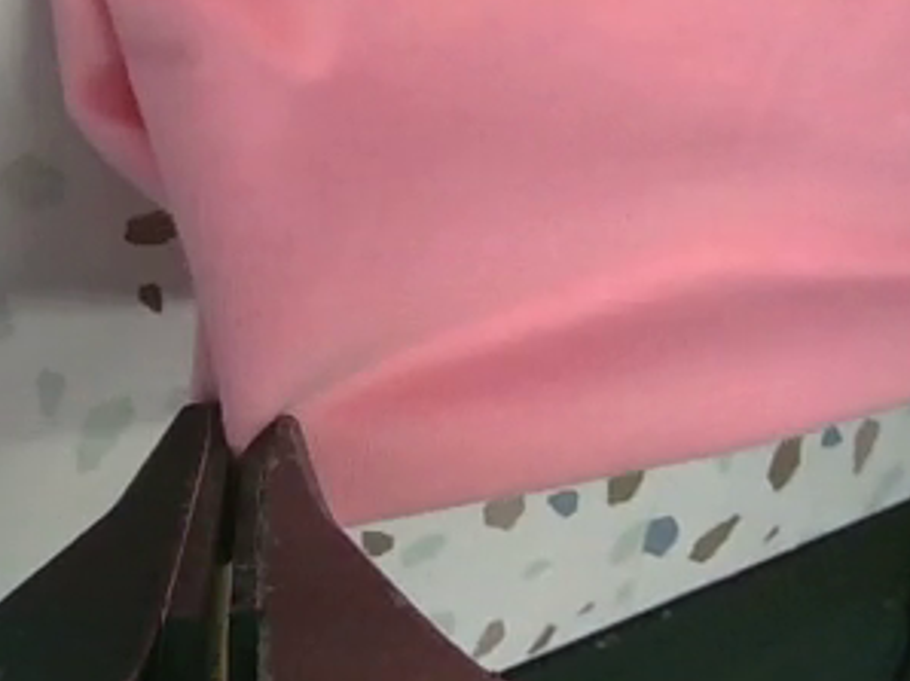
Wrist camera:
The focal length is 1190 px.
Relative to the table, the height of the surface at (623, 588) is 0.0in.
